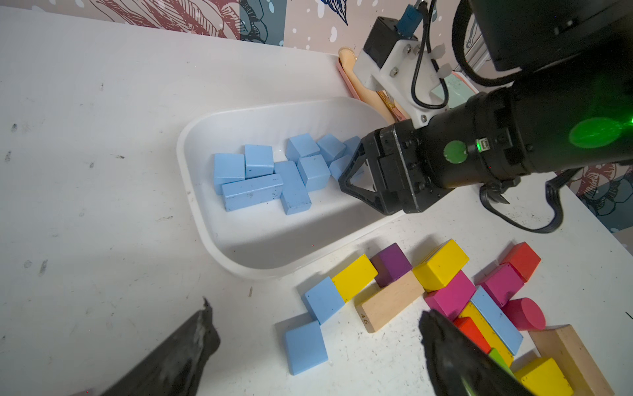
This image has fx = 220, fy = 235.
**Question:** If this picture were rotated 180 degrees, would the pink block @ (x=447, y=300) end up to the left or right of the blue cube @ (x=306, y=351)?
**Answer:** left

**Question:** An arm moving in from the image's right side grabs the first object it reaches horizontally. Which is it, the blue cube @ (x=306, y=351) or the pink block @ (x=447, y=300)?
**Answer:** the pink block

**Question:** In a NumPy image array indexed as img[row, col] with row 0 at the top, is the row index of the blue cube @ (x=306, y=351) larger than that of the yellow block @ (x=357, y=275)?
**Answer:** yes

